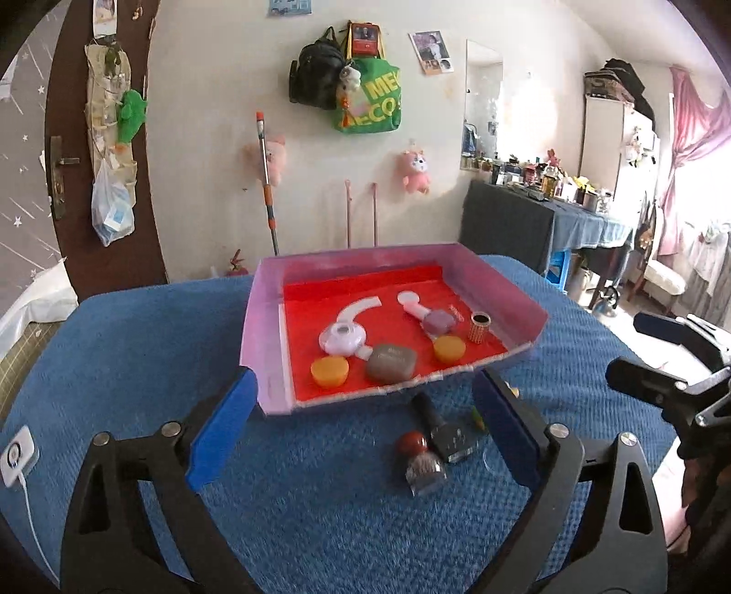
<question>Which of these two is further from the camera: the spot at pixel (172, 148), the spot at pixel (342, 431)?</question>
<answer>The spot at pixel (172, 148).</answer>
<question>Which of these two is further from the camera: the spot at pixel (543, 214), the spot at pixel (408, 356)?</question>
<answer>The spot at pixel (543, 214).</answer>
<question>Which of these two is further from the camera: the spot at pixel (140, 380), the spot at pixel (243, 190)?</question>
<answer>The spot at pixel (243, 190).</answer>
